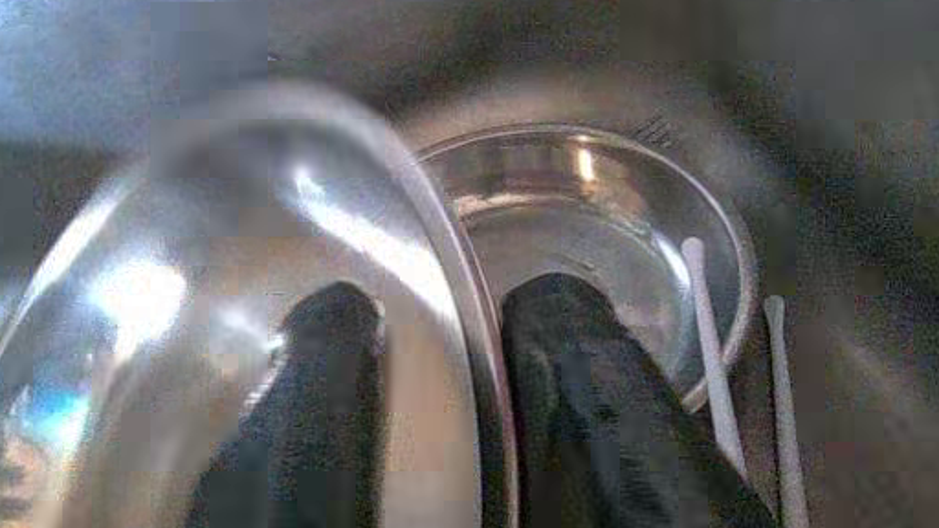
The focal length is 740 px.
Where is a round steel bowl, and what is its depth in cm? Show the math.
Pixel: (574, 200)
Opposite edges: (438, 146), (746, 323)
Size in the image = √((746 - 438)² + (323 - 146)²) = 355 px
Actual size ≈ 14.1 cm
Distance from the camera = focal length × actual size / size in the image = 740 × 14.1 / 355 = 29.4 cm
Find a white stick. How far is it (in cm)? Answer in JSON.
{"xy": [692, 252], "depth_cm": 27.2}
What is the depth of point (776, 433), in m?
0.231
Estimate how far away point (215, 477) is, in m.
0.066
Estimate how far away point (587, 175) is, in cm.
30.7
